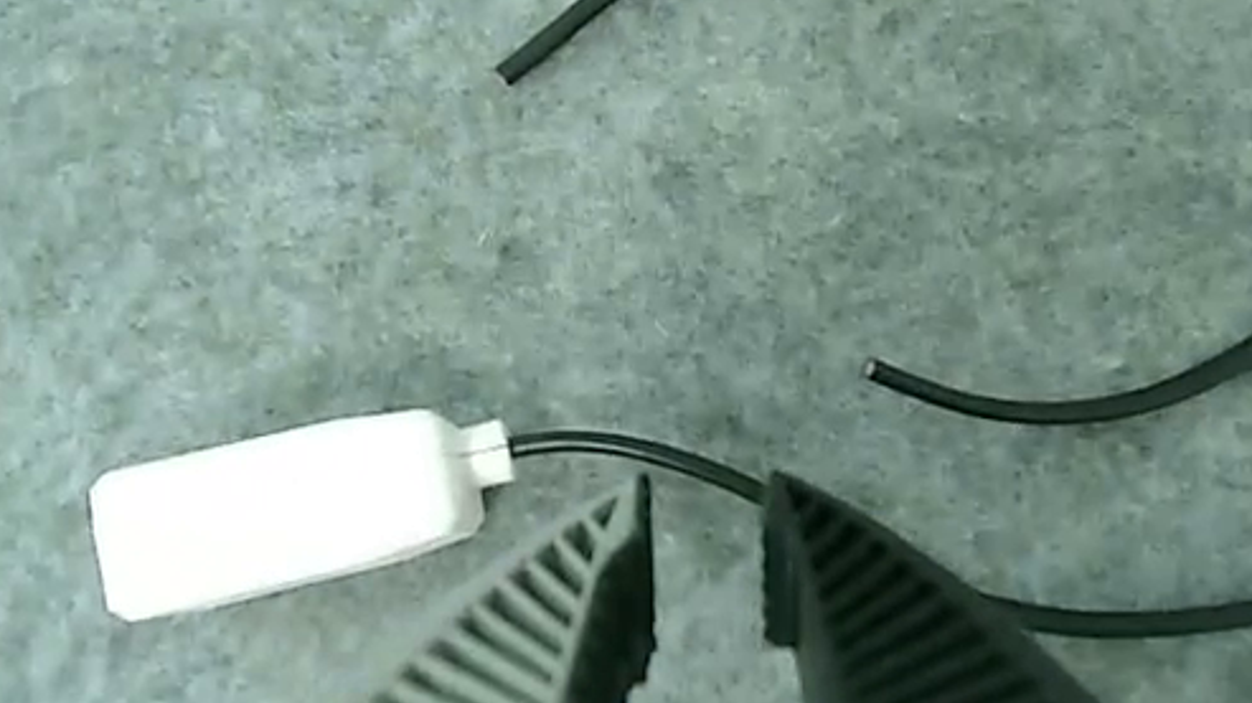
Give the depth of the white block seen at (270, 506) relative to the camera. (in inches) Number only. 6.4
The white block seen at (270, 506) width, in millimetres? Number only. 22
